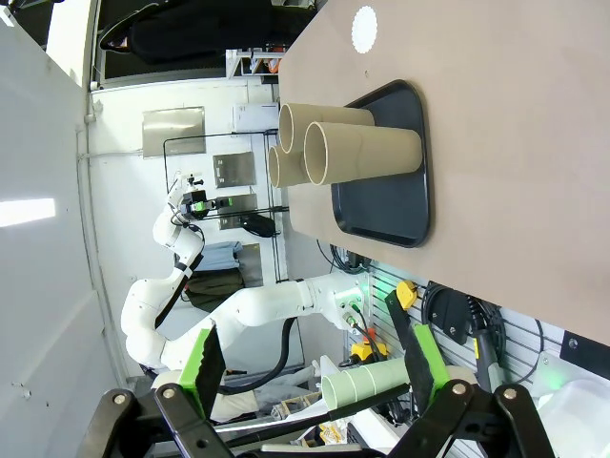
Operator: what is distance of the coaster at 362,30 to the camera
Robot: 0.57 metres.
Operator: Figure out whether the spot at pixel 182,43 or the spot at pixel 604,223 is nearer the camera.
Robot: The spot at pixel 604,223.
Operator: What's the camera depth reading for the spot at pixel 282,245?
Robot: 4.57 metres.
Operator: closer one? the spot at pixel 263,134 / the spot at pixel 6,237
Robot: The spot at pixel 6,237.
